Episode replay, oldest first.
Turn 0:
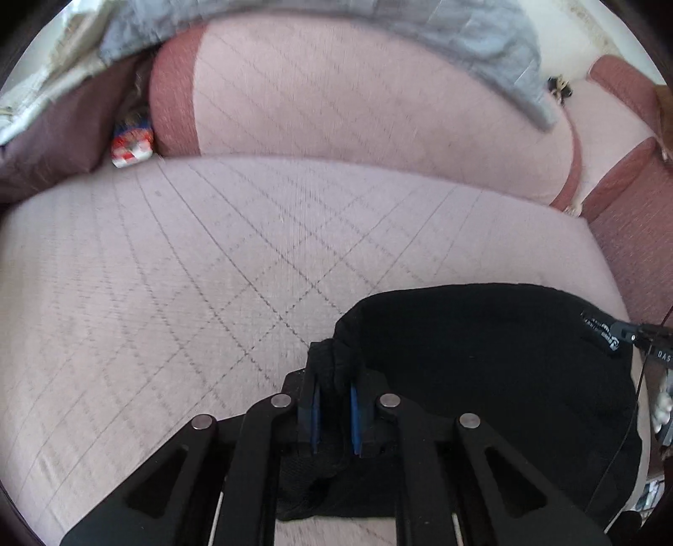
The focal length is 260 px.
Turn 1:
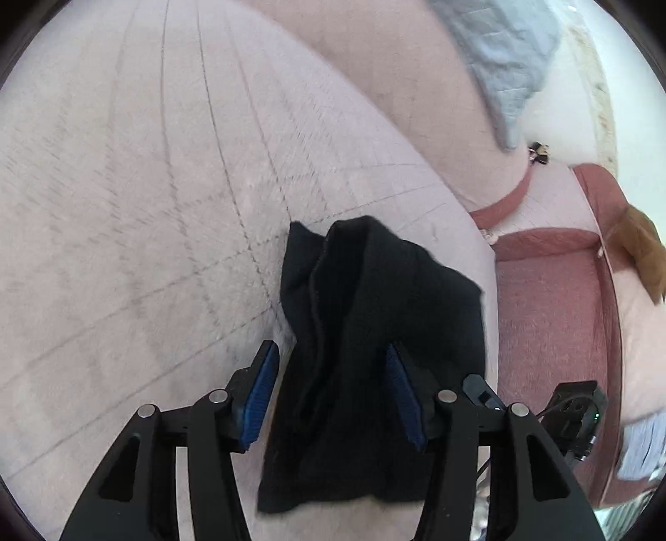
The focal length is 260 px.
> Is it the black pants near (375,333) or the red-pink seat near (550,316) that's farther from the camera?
The red-pink seat
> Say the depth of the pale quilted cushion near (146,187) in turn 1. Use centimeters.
Roughly 10 centimetres
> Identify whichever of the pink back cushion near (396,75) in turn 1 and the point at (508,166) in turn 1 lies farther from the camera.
The point at (508,166) in turn 1
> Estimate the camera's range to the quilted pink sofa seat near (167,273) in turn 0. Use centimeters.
Roughly 18 centimetres
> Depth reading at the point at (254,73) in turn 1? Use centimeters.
Roughly 16 centimetres
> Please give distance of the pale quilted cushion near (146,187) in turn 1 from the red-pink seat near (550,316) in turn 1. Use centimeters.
Roughly 80 centimetres
